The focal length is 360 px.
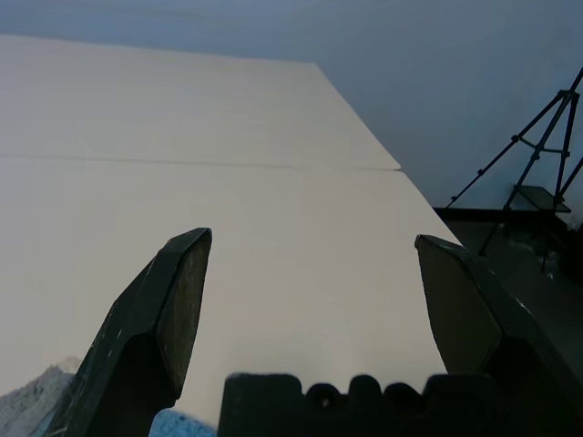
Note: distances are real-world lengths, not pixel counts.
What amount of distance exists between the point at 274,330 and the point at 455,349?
0.178 m

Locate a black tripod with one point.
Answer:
[535, 156]

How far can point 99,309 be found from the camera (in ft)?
0.832

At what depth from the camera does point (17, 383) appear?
8.11 inches

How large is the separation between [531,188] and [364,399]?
200.9 cm

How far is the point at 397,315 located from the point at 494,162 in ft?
5.029

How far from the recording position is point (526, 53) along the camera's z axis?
49.97 inches

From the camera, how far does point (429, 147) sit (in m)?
1.438

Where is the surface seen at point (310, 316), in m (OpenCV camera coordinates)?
(0.019, 0.076, 0.274)

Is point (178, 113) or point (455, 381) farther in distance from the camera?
point (178, 113)

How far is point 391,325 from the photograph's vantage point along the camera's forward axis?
0.278 m

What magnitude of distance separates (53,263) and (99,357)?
263 millimetres

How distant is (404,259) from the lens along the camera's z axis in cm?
34.6

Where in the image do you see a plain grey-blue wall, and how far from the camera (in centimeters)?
(409, 74), 123.7 centimeters

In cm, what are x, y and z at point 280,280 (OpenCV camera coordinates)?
(-0.5, 5.3, 30.0)

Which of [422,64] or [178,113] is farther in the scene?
[422,64]

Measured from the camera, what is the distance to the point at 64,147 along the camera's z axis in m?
0.439

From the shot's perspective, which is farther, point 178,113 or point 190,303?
point 178,113

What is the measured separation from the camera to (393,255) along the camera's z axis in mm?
347
